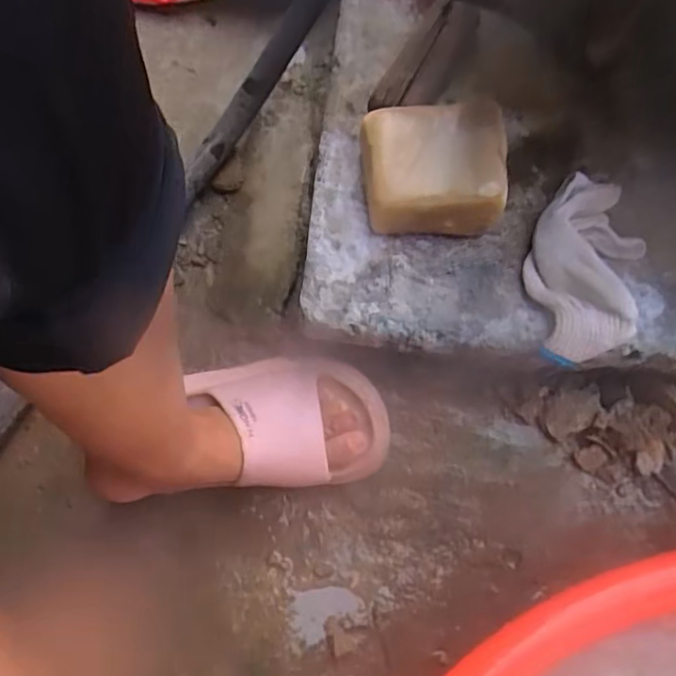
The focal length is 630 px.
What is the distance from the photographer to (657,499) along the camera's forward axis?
0.537 m

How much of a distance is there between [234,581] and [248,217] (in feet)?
1.087

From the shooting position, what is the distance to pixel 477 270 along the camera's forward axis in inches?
19.00

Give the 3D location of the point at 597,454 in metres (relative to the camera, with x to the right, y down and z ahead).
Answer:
(0.218, 0.098, 0.528)

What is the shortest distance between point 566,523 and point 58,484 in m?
0.440

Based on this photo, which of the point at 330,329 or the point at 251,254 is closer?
the point at 330,329

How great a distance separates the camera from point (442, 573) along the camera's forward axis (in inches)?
20.98

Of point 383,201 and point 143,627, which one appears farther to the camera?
point 143,627

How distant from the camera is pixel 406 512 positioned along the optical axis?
544 mm

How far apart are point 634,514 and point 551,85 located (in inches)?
14.50

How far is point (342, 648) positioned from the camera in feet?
1.713

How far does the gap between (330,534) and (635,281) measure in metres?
0.322

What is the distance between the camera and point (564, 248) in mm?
454

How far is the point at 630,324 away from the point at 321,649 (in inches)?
13.98

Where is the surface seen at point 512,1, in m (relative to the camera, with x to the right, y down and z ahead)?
(0.153, -0.295, 0.550)

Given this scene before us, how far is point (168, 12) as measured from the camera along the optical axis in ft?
2.221

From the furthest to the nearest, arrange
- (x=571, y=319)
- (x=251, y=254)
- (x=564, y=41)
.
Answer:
(x=251, y=254)
(x=564, y=41)
(x=571, y=319)

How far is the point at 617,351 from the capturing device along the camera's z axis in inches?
18.52

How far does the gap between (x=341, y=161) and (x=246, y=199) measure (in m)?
0.145

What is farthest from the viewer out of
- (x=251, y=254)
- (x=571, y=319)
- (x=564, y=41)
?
(x=251, y=254)

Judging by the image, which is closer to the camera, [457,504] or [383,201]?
[383,201]

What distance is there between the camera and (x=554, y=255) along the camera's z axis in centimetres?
45.8

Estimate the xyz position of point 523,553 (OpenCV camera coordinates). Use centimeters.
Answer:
(15.8, 18.3, 53.5)
